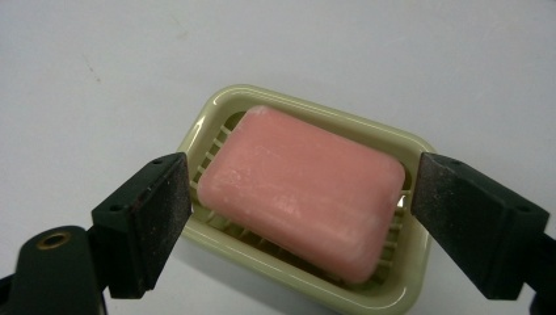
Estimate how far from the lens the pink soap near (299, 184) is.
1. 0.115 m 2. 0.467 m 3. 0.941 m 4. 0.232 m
1
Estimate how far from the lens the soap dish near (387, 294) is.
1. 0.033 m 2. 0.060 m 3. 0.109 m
3
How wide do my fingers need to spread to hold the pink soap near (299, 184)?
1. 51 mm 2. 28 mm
1
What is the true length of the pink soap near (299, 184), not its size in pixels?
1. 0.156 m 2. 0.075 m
2
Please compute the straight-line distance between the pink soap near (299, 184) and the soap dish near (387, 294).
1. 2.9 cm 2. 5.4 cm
2
